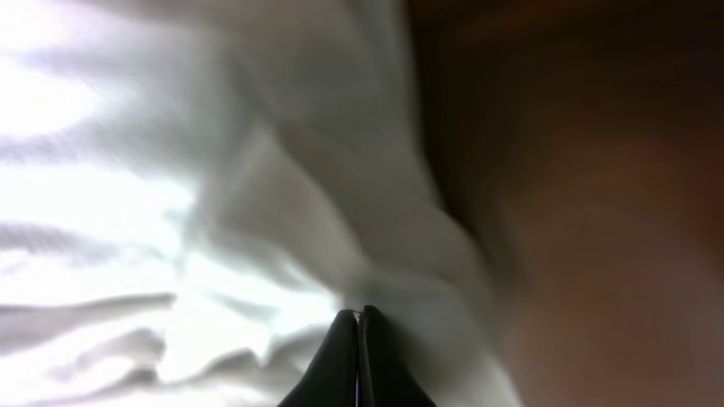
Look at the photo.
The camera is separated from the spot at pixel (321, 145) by 8.8 centimetres.
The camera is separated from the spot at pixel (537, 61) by 7.9 centimetres.
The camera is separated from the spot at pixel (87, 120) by 8.1 centimetres.
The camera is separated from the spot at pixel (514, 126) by 8.6 centimetres.
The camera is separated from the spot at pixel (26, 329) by 10.6 centimetres.
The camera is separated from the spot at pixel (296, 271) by 9.7 centimetres.
